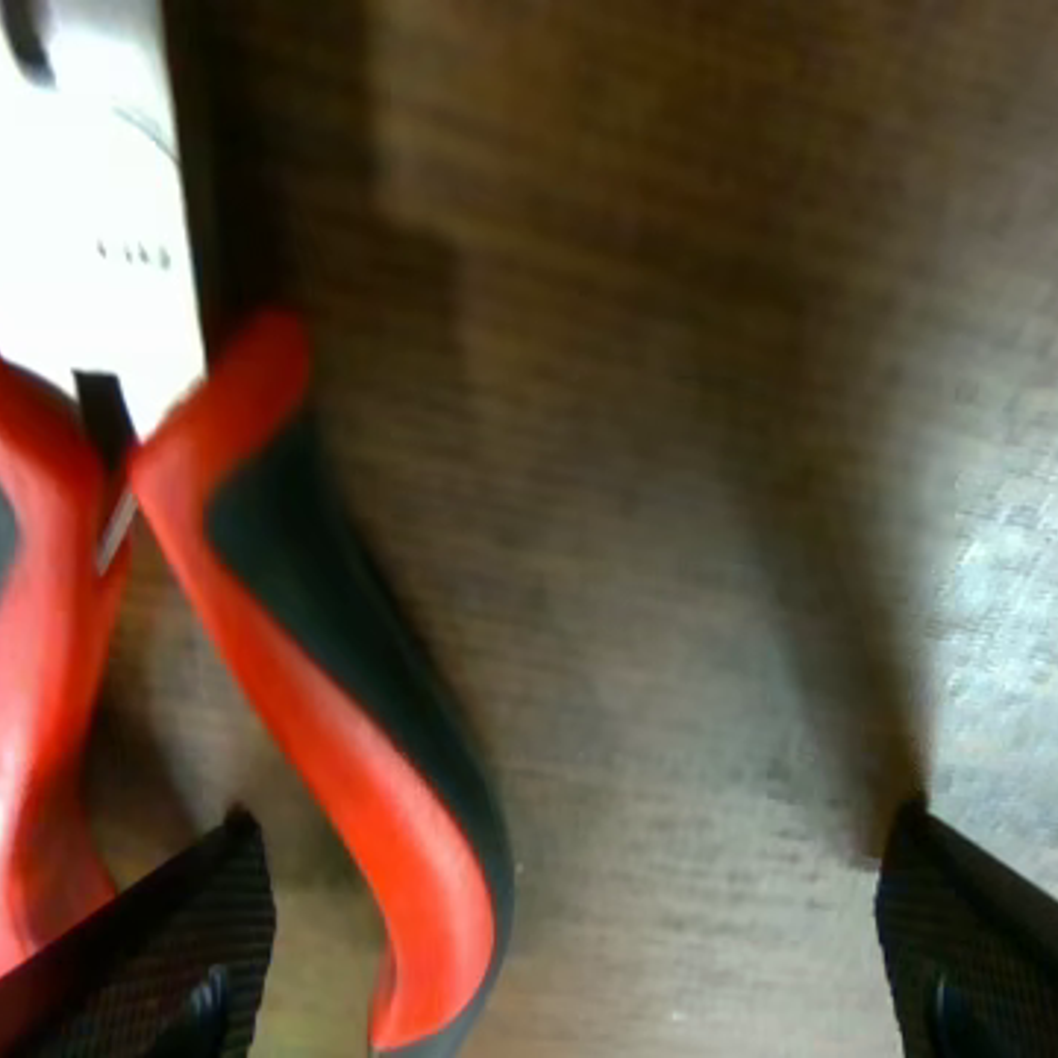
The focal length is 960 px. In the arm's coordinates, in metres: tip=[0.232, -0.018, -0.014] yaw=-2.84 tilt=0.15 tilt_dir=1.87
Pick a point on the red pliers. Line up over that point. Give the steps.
Red pliers: pixel (39, 74)
Where the gripper would land: (571, 848)
Gap right in the picture ~ -0.025 m
Gap up in the picture ~ 0.074 m
Picture right, in the arm's axes = (cos(yaw), sin(yaw)) = (cos(-2.84), sin(-2.84)) = (-0.955, -0.297)
Picture up, in the arm's axes = (-sin(yaw), cos(yaw)) = (0.297, -0.955)
Move = gap right * picture right + gap up * picture up = -0.025 * (-0.955, -0.297) + 0.074 * (0.297, -0.955) = (0.046, -0.063) m
Target = tip + move = (0.232, -0.018) + (0.046, -0.063) = (0.278, -0.081) m
Length of the move = sqrt(0.046**2 + (-0.063)**2) = 0.078 m
Lined up already (within 0.02 m)? 0.078 >= 0.02, so no
